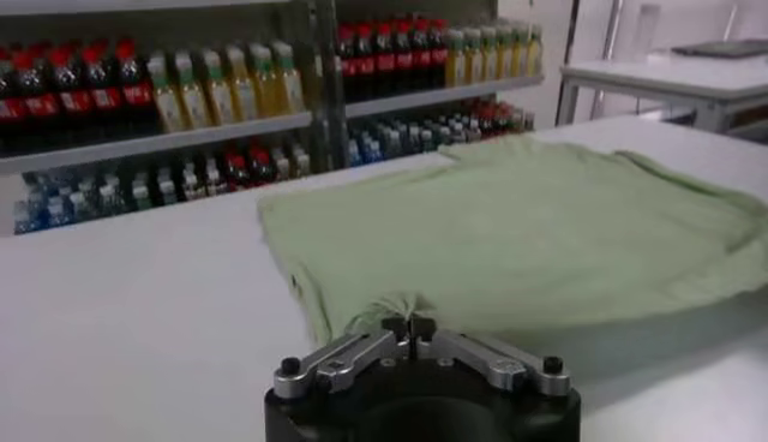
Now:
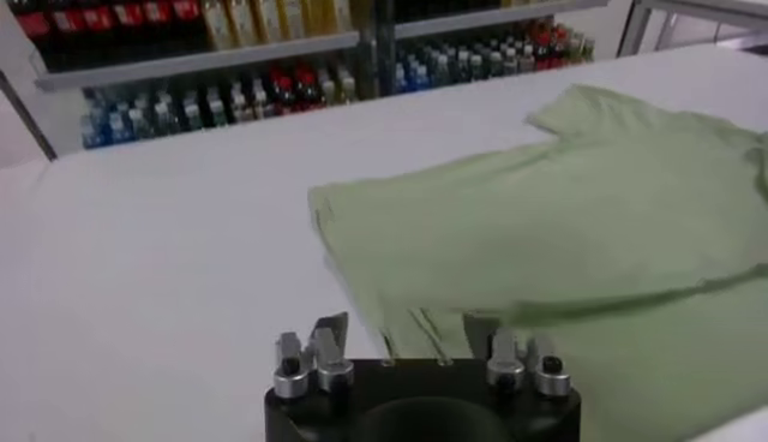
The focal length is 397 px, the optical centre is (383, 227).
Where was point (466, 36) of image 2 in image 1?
[416, 114]
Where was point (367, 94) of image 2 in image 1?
[322, 168]
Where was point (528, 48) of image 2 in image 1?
[474, 123]
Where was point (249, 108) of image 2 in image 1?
[201, 187]
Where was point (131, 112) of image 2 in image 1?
[73, 195]
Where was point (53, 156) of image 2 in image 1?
out of view
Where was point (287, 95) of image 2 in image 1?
[241, 173]
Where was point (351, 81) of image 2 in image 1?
[305, 158]
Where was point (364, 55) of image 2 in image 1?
[317, 134]
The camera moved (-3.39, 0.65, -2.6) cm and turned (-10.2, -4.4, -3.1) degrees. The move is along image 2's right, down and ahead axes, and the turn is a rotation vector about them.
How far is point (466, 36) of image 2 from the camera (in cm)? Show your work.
In image 1: (416, 114)
Lens distortion: small
Without the rotation = (416, 114) rotated by (10.2, 4.4, 3.1) degrees = (459, 34)
Shift in x = 459 - 466 = -7 px, too small to triangulate
Depth ~ 158.5 cm
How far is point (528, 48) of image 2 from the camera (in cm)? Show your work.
In image 1: (474, 123)
Lens distortion: small
Without the rotation = (474, 123) rotated by (10.2, 4.4, 3.1) degrees = (522, 46)
Shift in x = 522 - 528 = -6 px, too small to triangulate
Depth ~ 147.8 cm
